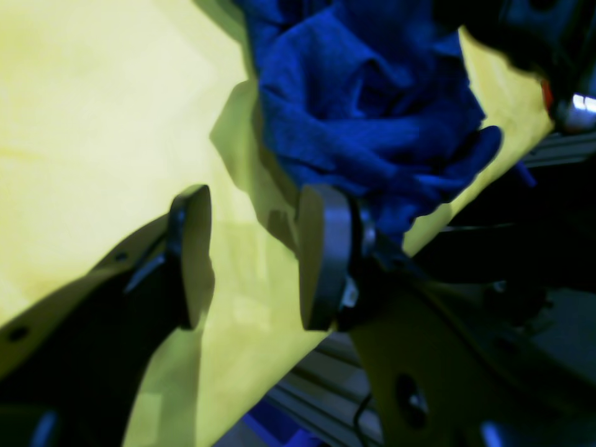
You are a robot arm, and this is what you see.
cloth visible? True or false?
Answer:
true
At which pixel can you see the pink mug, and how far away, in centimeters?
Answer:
I can't spot any pink mug.
